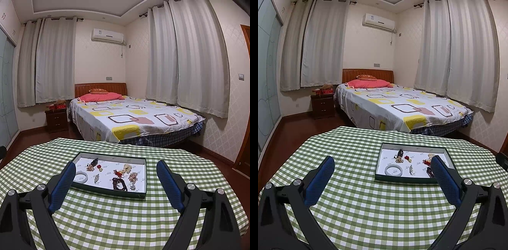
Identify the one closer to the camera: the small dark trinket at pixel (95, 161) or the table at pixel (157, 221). The table.
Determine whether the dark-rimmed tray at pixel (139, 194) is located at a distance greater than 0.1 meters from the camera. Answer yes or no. Yes.
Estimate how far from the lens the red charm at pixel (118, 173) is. 0.467 meters.
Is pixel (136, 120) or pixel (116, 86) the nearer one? Pixel (136, 120).
